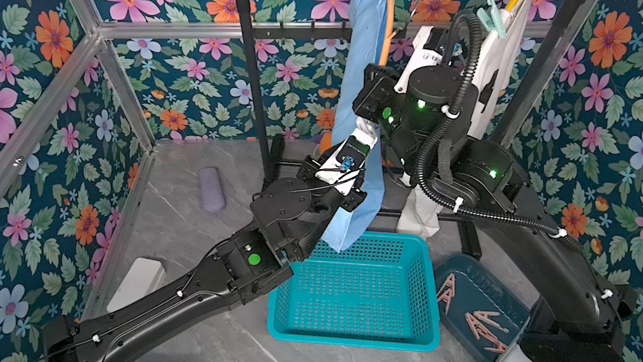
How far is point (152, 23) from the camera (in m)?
0.943
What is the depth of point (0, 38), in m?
0.685
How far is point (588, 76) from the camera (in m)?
0.902
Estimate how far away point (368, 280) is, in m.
0.924
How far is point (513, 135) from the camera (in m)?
1.212
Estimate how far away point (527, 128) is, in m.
1.149
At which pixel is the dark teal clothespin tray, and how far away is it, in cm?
(474, 300), 89.0 cm
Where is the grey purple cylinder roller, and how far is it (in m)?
(209, 177), 1.106 m
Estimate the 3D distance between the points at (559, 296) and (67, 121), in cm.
99.6
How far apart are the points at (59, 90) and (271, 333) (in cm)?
67.5
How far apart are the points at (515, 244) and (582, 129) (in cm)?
71.3
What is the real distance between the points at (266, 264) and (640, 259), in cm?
80.8
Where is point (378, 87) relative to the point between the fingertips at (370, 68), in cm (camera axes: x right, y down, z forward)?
-0.5, 5.1, -9.4
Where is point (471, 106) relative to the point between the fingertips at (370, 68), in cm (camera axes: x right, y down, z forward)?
6.5, 9.6, -20.5
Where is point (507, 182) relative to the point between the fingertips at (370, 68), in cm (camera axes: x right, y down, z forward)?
12.1, 17.2, -16.7
